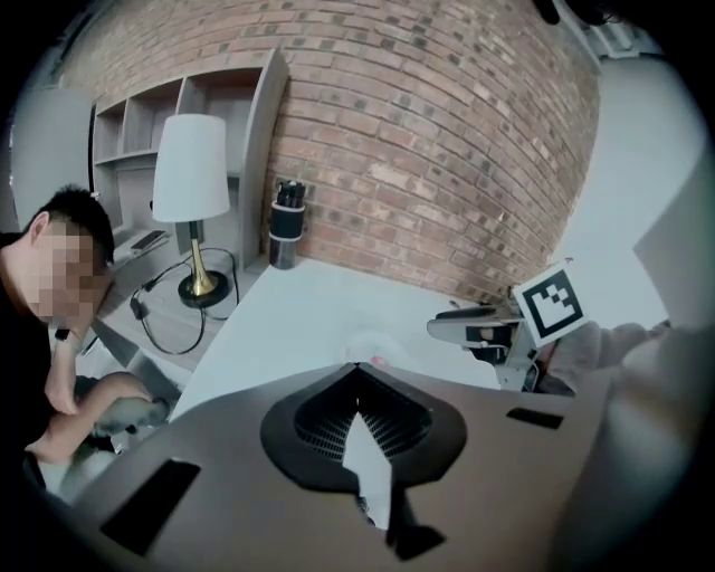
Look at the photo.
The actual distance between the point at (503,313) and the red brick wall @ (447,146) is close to 52.0 cm.
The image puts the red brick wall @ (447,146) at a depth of 39.5 cm.
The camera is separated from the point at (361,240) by 57.0 cm.
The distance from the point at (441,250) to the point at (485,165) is 34.5 cm.
